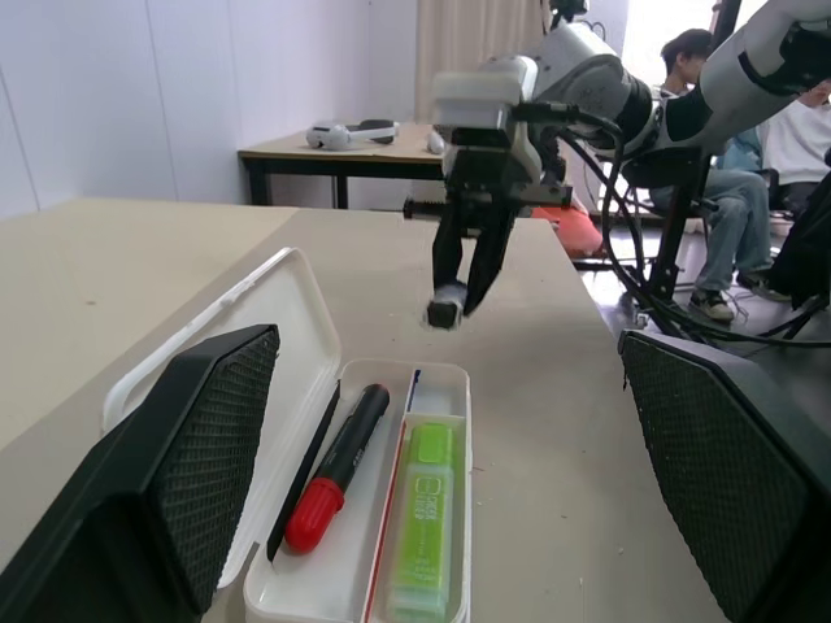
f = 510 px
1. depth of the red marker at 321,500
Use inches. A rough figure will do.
Looks like 9 in.
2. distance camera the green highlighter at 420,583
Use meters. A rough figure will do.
Depth: 0.21 m.
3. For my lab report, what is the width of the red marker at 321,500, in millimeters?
About 17 mm.
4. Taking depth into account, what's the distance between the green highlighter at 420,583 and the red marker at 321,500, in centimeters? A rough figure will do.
Close to 6 cm.
